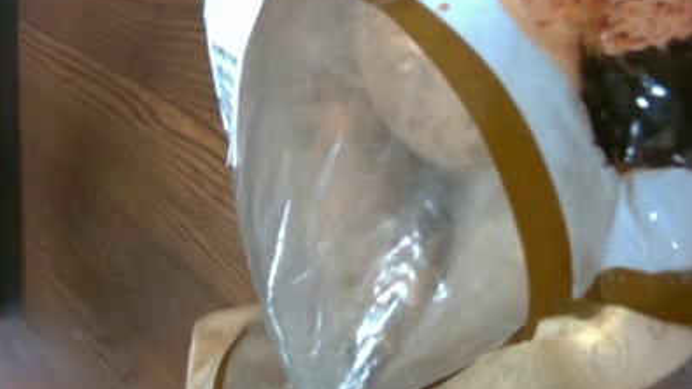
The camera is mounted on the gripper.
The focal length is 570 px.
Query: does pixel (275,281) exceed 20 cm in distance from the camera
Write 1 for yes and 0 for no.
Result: 0
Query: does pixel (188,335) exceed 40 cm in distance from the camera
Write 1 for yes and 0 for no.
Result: 0
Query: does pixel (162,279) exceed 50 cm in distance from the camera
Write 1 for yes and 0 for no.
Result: 0
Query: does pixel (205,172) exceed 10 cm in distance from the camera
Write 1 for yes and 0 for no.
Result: 1
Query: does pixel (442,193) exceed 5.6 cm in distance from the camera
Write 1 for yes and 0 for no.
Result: 1
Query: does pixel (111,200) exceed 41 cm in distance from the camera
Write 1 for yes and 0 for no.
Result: 0
